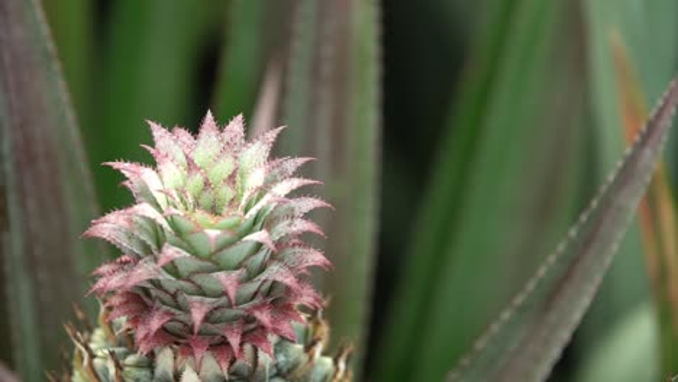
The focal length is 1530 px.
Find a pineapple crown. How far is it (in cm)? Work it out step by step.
Position in the image: (210, 246)
Opposite edges: (190, 356), (233, 119)
Size in pixels = sqrt((233 - 190)**2 + (356 - 119)**2) = 241 px
True size ~ 7.0 cm
Distance = focal length * true size / size in pixels = 1530 * 7.0 / 241 = 44.4 cm
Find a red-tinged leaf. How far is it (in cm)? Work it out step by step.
Position in the image: (303, 258)
Opposite edges: (280, 255), (331, 264)
Size in pixels = sqrt((331 - 280)**2 + (264 - 255)**2) = 52 px
True size ~ 1.5 cm
Distance = focal length * true size / size in pixels = 1530 * 1.5 / 52 = 44.1 cm
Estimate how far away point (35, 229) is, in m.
0.55
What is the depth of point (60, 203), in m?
0.55
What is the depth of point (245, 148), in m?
0.45
